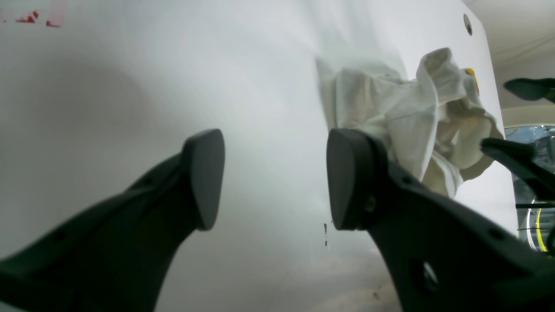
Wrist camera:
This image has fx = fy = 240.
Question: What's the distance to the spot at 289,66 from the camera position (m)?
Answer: 0.256 meters

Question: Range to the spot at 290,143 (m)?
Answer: 0.244 meters

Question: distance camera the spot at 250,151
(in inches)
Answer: 8.5 inches

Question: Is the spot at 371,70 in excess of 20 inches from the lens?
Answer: no

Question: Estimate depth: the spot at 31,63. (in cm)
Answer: 13.8 centimeters

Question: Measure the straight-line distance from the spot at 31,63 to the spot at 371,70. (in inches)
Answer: 13.7 inches

